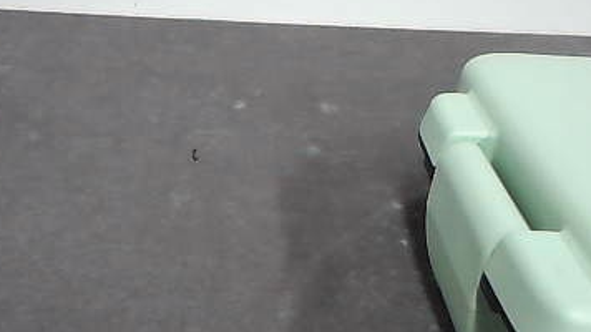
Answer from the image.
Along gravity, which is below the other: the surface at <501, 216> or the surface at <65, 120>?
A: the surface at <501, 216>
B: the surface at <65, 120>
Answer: B
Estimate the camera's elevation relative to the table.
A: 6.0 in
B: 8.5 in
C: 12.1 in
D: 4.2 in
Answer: B
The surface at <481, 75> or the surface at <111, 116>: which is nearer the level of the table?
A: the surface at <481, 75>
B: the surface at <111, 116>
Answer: B
